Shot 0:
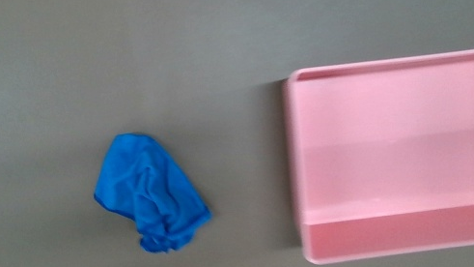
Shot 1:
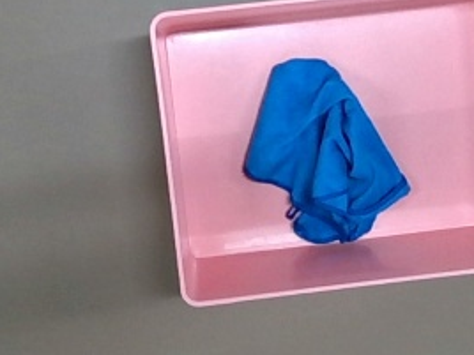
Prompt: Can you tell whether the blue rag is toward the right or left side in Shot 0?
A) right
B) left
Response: B

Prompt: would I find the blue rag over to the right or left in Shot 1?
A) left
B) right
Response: B

